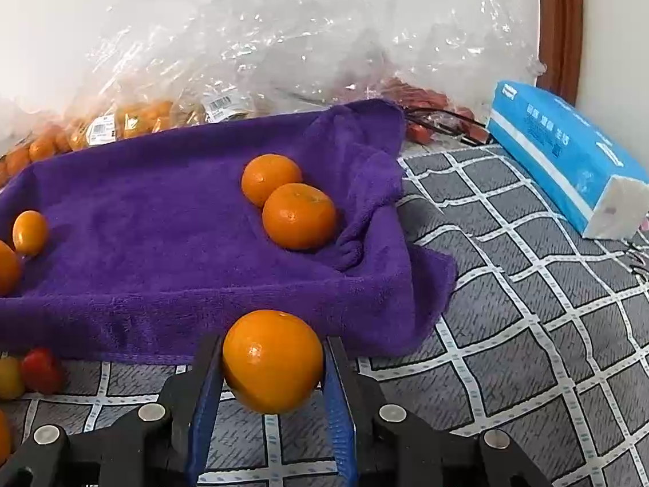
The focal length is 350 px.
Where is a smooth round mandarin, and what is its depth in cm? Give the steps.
Location: (273, 360)
Edge pixels: (272, 310), (272, 414)
Apparent span = 414 - 310 = 104 px
Real span: about 3.2 cm
Distance from the camera = focal length * real span / apparent span = 350 * 3.2 / 104 = 10.8 cm
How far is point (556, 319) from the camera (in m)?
0.134
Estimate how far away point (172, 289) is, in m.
0.193
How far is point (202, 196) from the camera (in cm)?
26.3
